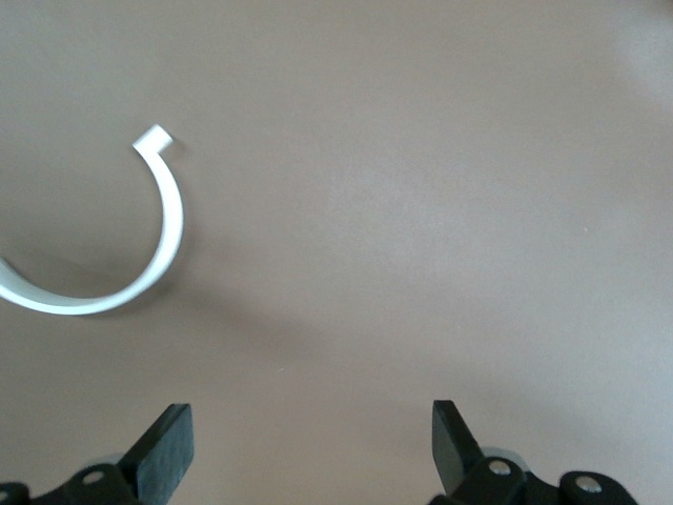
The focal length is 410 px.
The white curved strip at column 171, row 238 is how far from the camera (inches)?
13.0
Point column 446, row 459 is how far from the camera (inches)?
5.1
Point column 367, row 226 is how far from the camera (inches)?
14.6
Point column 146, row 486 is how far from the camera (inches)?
4.6
